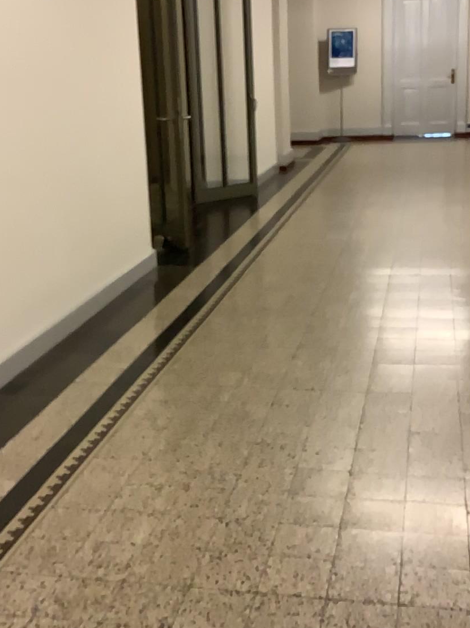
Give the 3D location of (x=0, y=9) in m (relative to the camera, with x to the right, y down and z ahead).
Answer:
(-1.13, -1.46, 4.31)

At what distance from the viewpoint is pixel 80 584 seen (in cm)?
273

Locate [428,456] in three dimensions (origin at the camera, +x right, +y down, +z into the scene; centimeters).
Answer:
(73, 53, 346)

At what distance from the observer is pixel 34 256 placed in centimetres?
475

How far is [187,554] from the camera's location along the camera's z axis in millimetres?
2869

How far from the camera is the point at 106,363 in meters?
4.59

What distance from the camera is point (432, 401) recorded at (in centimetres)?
397

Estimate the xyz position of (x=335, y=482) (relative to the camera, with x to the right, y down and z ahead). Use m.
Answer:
(0.36, 0.60, 3.30)

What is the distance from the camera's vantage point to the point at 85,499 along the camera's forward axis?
3.25 meters

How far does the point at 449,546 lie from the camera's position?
2853mm

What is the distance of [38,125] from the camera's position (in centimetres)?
477

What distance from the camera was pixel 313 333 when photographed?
4942mm
